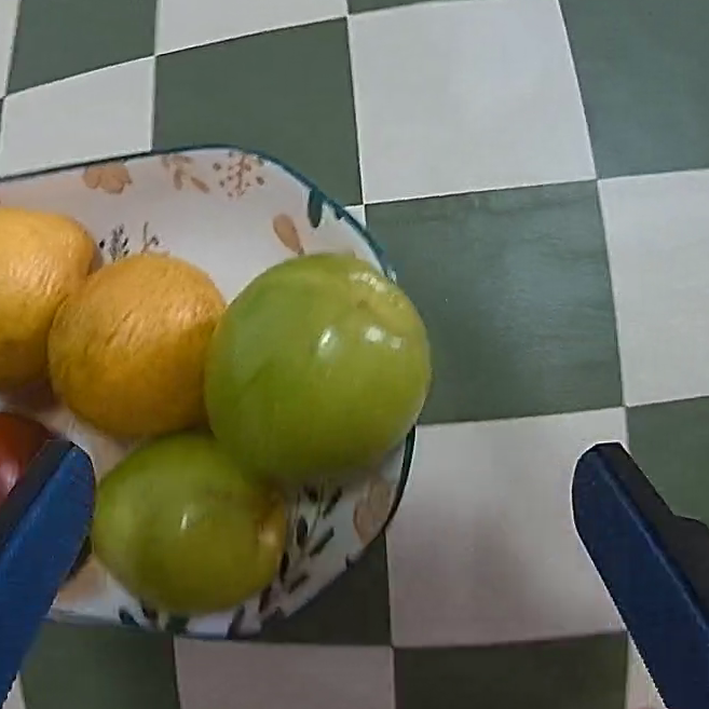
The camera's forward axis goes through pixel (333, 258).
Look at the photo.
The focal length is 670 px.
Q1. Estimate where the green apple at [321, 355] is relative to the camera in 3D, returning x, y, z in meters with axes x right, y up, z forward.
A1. (-0.002, -0.020, 0.149)

